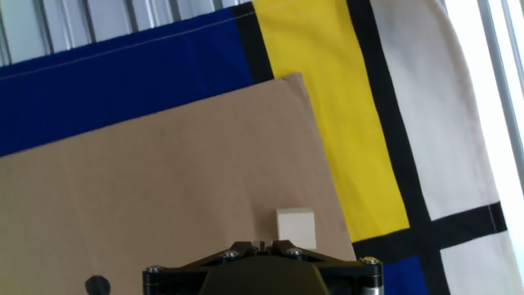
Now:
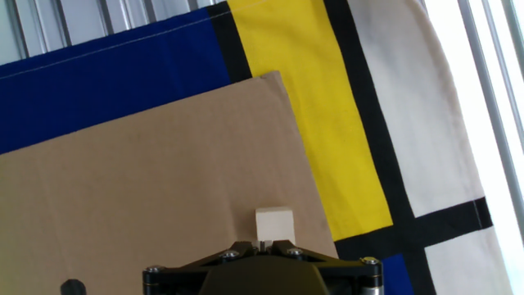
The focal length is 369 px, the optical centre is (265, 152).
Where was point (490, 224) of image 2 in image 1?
[505, 229]
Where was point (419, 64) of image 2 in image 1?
[440, 69]
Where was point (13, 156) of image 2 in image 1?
[36, 151]
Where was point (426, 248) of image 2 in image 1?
[441, 251]
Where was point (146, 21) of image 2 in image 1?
[171, 20]
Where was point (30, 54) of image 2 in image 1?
[55, 50]
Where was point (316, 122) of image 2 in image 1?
[336, 124]
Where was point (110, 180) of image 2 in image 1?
[132, 177]
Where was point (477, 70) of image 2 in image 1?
[496, 76]
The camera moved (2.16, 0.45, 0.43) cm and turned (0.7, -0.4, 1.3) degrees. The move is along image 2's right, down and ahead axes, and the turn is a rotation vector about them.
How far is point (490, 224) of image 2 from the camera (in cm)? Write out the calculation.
Match in image 1: (505, 229)
Lens distortion: small
Corrected for the turn = (505, 229) rotated by (-0.7, 0.4, -1.3) degrees = (511, 229)
Disparity in x = 511 - 490 = 21 px
Pixels from centre = 511 - 265 = 246 px
Depth = (focal length × move right - pixels from centre × move ahead) / disparity = (369 × 2.16 - 246 × 0.43) / 21 = (797.04 - 105.78) / 21 = 691.26 / 21 = 32.9 cm
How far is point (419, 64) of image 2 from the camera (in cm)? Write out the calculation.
Match in image 1: (440, 69)
Lens distortion: small
Corrected for the turn = (440, 69) rotated by (-0.7, 0.4, -1.3) degrees = (441, 69)
Disparity in x = 441 - 419 = 22 px
Pixels from centre = 441 - 265 = 176 px
Depth = (focal length × move right - pixels from centre × move ahead) / disparity = (369 × 2.16 - 176 × 0.43) / 22 = (797.04 - 75.68) / 22 = 721.36 / 22 = 32.8 cm
